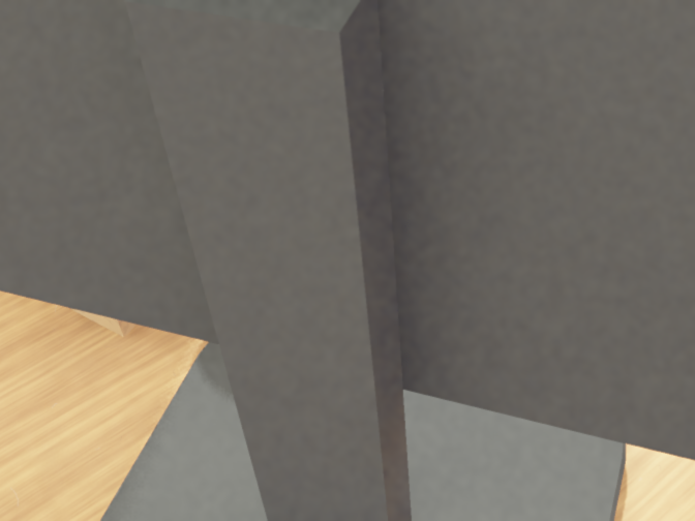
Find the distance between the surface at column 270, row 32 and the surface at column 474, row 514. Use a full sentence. The direct distance between the surface at column 270, row 32 and the surface at column 474, row 514 works out to 10.8 inches.
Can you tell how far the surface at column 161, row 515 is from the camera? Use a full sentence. The camera sees the surface at column 161, row 515 at a depth of 17.5 inches.
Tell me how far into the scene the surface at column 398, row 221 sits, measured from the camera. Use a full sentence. In this image, the depth of the surface at column 398, row 221 is roughly 11.6 inches.
